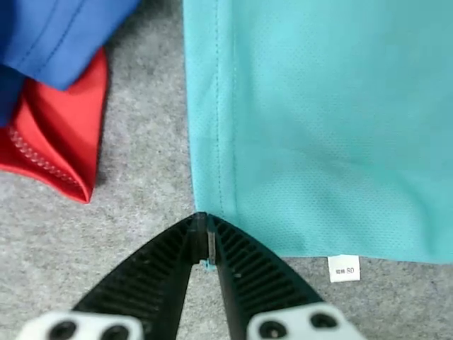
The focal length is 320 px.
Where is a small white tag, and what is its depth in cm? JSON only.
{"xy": [345, 269], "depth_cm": 17.3}
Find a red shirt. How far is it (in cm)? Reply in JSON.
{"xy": [52, 141], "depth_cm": 13.5}
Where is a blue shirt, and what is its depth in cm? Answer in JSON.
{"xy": [56, 28], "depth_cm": 10.5}
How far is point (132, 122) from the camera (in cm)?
14.1
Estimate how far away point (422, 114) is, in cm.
13.8
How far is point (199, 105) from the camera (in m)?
0.13
